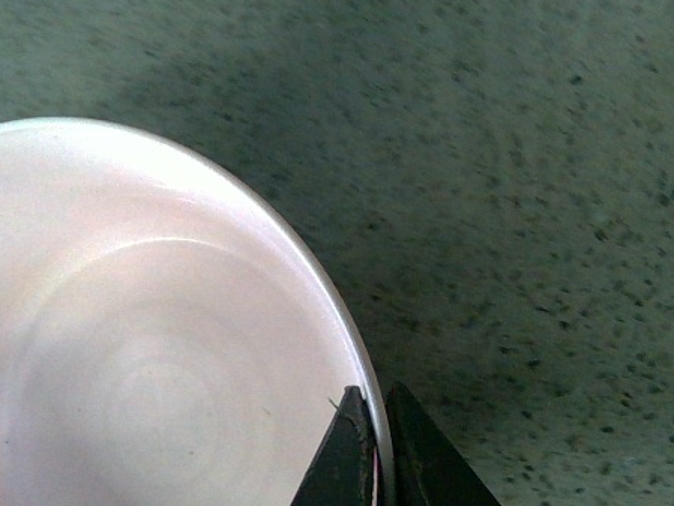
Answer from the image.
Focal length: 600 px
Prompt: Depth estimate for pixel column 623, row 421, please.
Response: 5.0 inches

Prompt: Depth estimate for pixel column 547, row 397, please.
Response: 5.2 inches

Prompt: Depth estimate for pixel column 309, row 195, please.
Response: 6.3 inches

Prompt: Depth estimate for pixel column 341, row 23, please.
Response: 6.6 inches

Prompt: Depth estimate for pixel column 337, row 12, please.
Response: 6.7 inches

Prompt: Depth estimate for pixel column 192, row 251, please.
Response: 5.4 inches

